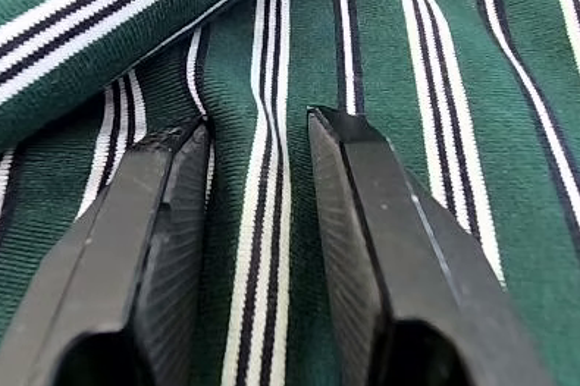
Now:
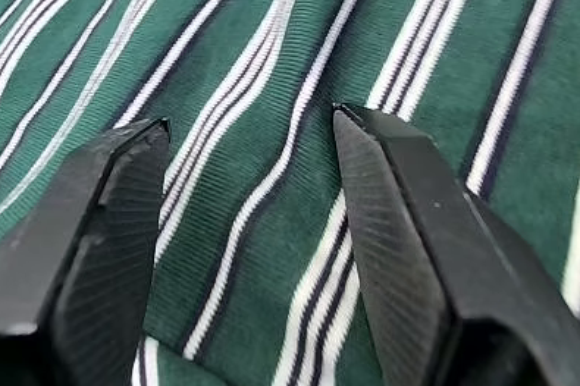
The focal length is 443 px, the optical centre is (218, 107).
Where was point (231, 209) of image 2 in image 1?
moved
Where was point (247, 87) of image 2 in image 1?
moved
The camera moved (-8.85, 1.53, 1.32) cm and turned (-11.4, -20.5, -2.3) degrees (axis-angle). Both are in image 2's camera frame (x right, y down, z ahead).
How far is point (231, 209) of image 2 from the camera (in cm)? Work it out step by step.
In image 1: it moved, so can't triangulate
Depth by eye ~ 9.9 cm
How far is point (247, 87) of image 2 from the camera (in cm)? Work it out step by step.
In image 1: it moved, so can't triangulate
Depth by eye ~ 11.2 cm
